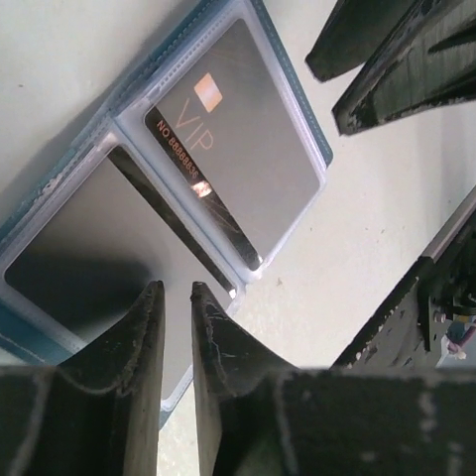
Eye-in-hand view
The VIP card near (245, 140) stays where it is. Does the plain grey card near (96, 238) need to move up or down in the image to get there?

up

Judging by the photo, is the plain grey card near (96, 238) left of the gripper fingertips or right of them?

left

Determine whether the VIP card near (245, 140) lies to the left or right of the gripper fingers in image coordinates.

right

